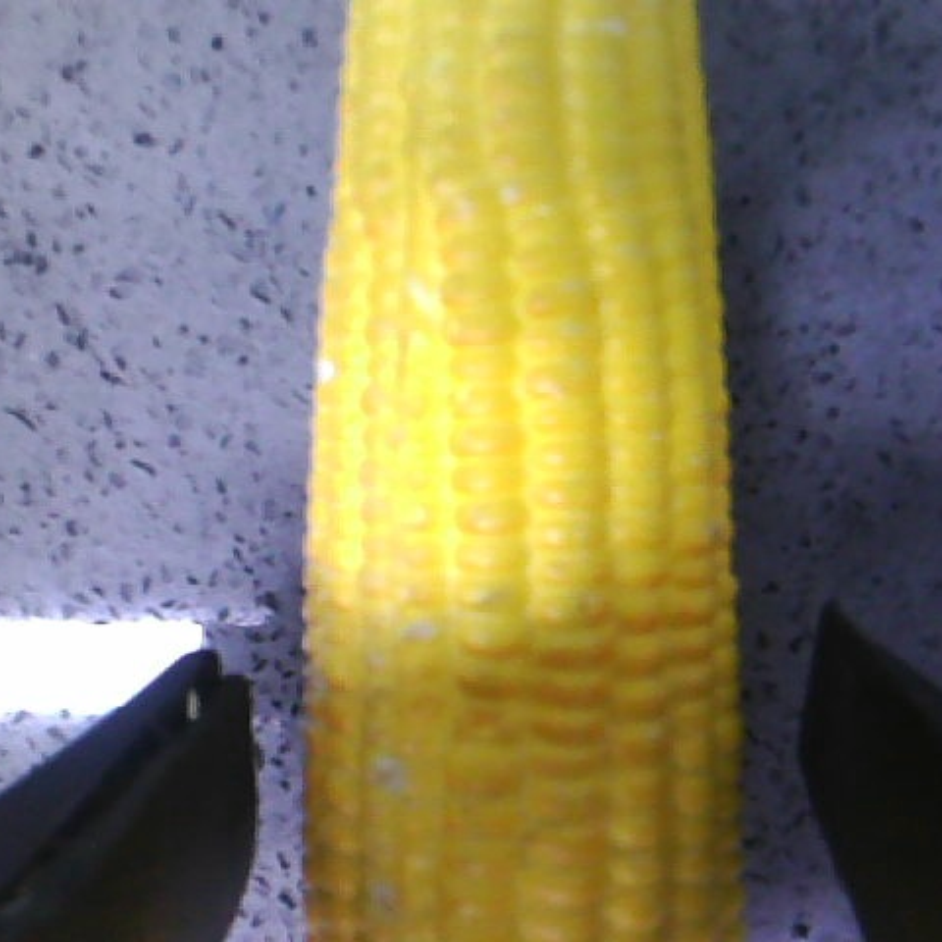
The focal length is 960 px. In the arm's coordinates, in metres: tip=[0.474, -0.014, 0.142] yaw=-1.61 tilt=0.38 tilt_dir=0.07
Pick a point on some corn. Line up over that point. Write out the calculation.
Corn: at (524, 725)
Where the gripper would land: (528, 713)
Gap right in the picture ≈ 0.001 m
Gap up in the picture ≈ 0.004 m
Picture right, in the arm's axes = (cos(yaw), sin(yaw)) = (cos(-1.61), sin(-1.61)) = (-0.039, -0.999)
Picture up, in the arm's axes = (-sin(yaw), cos(yaw)) = (0.999, -0.039)
Move = gap right × picture right + gap up × picture up = 0.001 × (-0.039, -0.999) + 0.004 × (0.999, -0.039) = (0.004, -0.001) m
Goal = tip + move = (0.474, -0.014) + (0.004, -0.001) = (0.478, -0.015) m
Distance to move = √(0.004² + (-0.001)²) = 0.004 m
Lined up already (within 0.02 m)? 0.004 < 0.02, so yes
